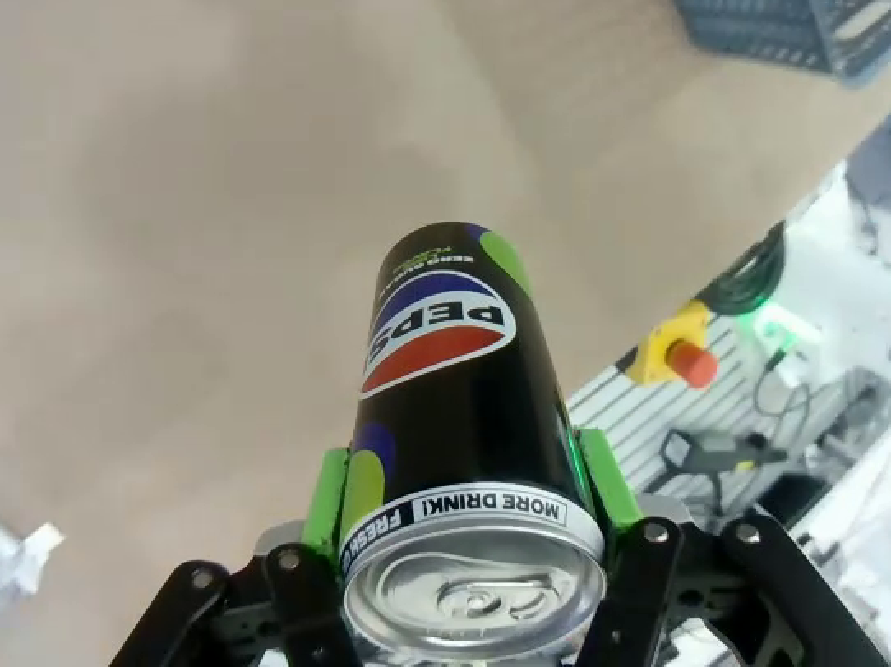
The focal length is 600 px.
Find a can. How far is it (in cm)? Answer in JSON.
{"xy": [470, 542], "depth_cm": 9.6}
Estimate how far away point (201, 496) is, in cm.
34.8
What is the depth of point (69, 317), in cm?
28.6
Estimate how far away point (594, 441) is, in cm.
13.1
